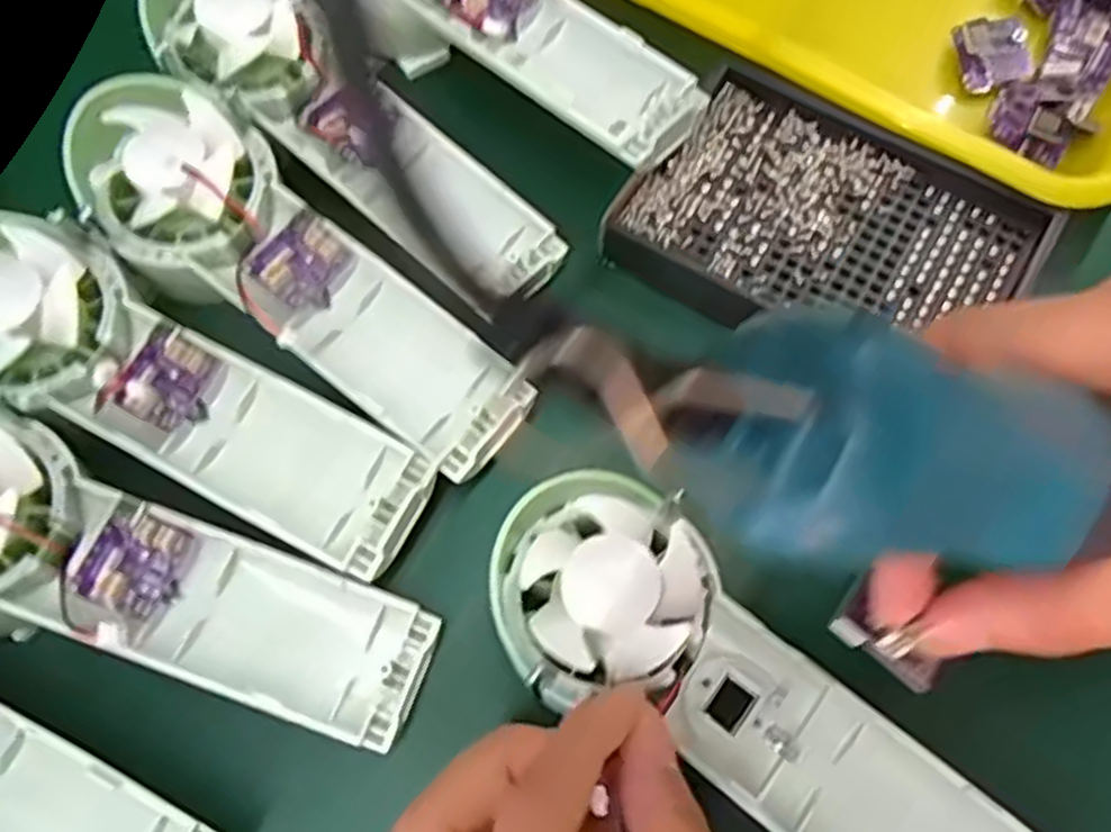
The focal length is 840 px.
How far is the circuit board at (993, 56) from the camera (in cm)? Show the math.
Endpoints: (972, 19), (988, 93)
Physical size ≈ 3.0 cm
Size in the image = √((988 - 972)² + (93 - 19)²) = 76 px
Depth = focal length × physical size / size in the image = 840 × 3.0 / 76 = 33.2 cm
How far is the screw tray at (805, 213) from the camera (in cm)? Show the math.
Endpoints: (687, 136), (1022, 292)
Physical size ≈ 13.2 cm
Size in the image = √((1022 - 687)² + (292 - 136)²) = 370 px
Depth = focal length × physical size / size in the image = 840 × 13.2 / 370 = 30.0 cm
